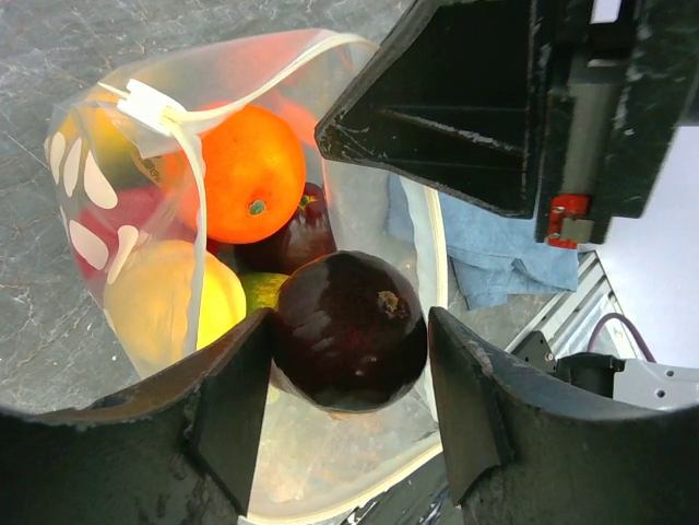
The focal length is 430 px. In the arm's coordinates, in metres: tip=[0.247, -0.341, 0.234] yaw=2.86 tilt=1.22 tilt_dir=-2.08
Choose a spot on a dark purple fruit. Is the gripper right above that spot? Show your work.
Dark purple fruit: at (351, 330)
Where the gripper would land: (349, 316)
Gap right in the image ~ -0.012 m
Gap up in the image ~ -0.006 m
Image right, in the arm's axes = (cos(yaw), sin(yaw)) = (cos(2.86), sin(2.86)) = (-0.961, 0.278)
Image up, in the arm's axes = (-sin(yaw), cos(yaw)) = (-0.278, -0.961)
Move = gap right * image right + gap up * image up = -0.012 * (-0.961, 0.278) + (-0.006) * (-0.278, -0.961) = (0.013, 0.002) m
Goal = tip + move = (0.247, -0.341) + (0.013, 0.002) = (0.260, -0.339) m
Distance to move = sqrt(0.013**2 + 0.002**2) = 0.013 m
Lined up (within 0.02 m)? 0.013 < 0.02, so yes
